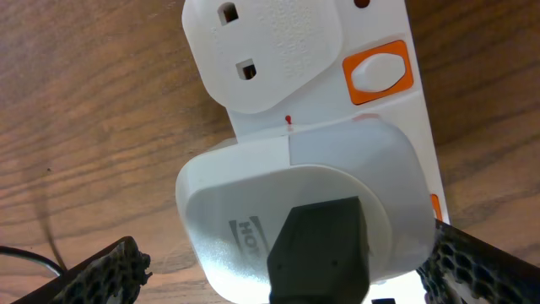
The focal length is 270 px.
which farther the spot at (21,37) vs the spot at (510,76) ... the spot at (21,37)
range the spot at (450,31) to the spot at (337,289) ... 103 millimetres
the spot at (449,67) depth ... 101 millimetres
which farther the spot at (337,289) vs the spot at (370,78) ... the spot at (370,78)
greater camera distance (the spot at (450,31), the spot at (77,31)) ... the spot at (77,31)
